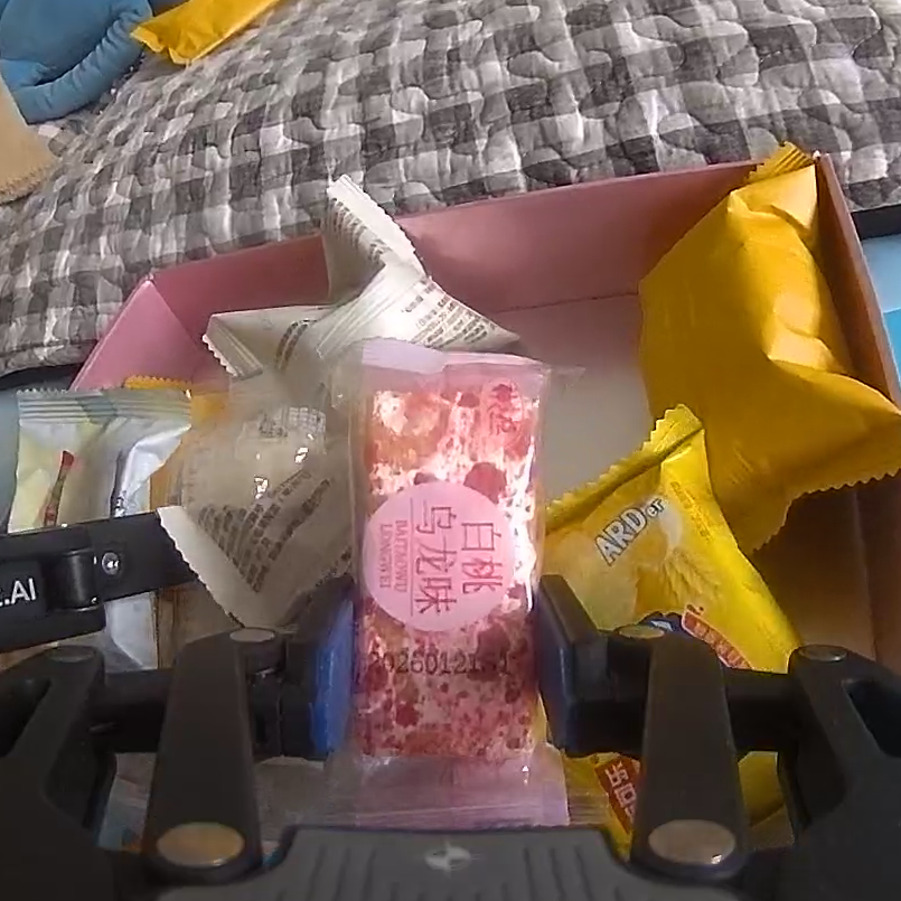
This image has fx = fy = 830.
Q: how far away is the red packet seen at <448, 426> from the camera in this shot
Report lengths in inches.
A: 5.3 in.
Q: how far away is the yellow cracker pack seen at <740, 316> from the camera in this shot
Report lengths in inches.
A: 7.0 in.
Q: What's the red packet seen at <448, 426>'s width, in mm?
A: 29 mm.
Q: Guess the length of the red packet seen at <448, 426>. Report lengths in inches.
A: 2.7 in.
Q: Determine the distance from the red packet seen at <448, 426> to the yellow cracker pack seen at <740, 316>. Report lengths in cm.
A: 8.1 cm.
